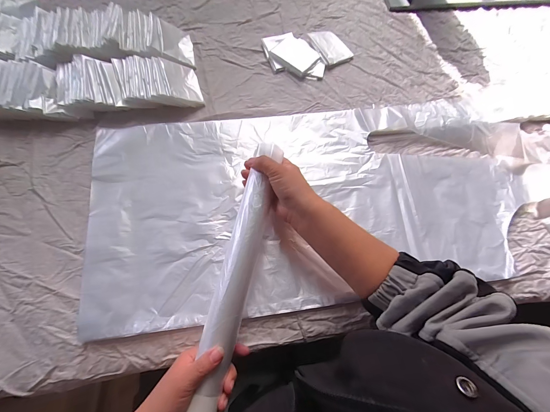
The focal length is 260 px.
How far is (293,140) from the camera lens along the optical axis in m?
0.444

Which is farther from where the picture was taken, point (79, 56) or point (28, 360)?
point (79, 56)

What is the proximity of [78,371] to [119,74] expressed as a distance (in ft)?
1.441

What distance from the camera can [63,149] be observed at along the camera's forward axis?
0.418 metres

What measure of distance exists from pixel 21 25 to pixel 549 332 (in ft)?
2.596

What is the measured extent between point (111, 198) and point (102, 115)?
162 mm

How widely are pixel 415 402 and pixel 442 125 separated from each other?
0.456 meters

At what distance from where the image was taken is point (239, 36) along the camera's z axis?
53.1cm

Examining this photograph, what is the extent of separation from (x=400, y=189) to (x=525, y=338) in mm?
251

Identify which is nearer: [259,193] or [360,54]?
[259,193]

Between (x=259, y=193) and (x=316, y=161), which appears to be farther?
(x=316, y=161)

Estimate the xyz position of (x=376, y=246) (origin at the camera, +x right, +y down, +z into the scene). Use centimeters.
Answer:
(11.7, 4.7, 30.5)

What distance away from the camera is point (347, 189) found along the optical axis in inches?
16.61

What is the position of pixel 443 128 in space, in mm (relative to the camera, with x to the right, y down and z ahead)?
(295, -137, 463)

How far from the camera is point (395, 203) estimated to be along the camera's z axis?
1.362ft

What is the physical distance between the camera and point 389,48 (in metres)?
0.543

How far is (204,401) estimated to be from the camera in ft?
0.915

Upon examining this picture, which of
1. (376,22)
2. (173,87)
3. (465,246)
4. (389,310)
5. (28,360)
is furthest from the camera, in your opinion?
(376,22)

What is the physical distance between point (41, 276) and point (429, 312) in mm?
468

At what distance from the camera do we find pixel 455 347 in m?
0.219

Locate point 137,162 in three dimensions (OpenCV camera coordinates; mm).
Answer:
(-214, -69, 414)

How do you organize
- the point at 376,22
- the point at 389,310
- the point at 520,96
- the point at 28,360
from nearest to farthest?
the point at 389,310
the point at 28,360
the point at 520,96
the point at 376,22

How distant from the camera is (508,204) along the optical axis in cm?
41.6
